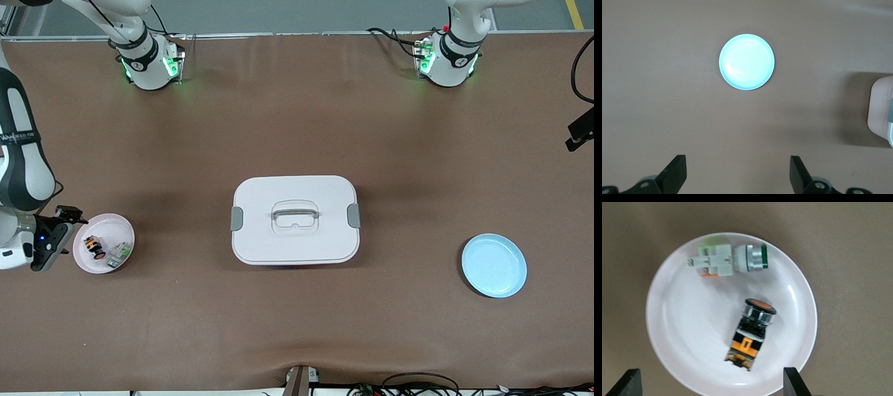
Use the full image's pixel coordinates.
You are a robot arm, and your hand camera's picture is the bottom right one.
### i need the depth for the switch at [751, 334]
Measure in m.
approximately 0.236 metres

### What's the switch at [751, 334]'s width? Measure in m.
approximately 0.029 metres

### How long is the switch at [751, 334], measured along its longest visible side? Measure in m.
approximately 0.071 metres

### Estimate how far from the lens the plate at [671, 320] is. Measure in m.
approximately 0.284 metres

